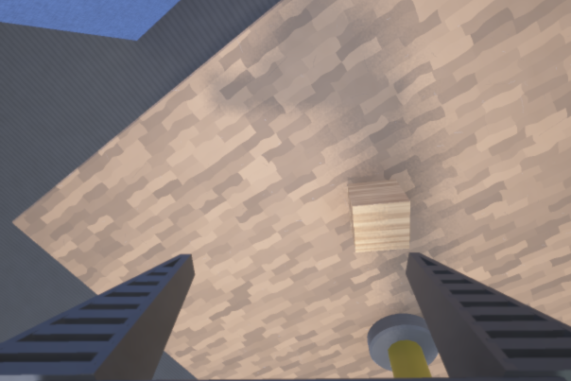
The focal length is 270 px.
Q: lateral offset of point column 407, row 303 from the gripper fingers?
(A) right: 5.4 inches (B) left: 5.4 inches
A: A
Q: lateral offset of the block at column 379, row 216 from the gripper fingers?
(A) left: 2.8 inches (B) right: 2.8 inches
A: B
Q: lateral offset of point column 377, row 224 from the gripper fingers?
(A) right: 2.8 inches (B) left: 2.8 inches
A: A
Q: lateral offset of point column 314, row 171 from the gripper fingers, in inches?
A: Right: 0.6 inches.
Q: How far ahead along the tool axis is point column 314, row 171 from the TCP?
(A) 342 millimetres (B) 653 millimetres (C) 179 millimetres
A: C
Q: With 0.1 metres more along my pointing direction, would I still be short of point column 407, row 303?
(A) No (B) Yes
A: B
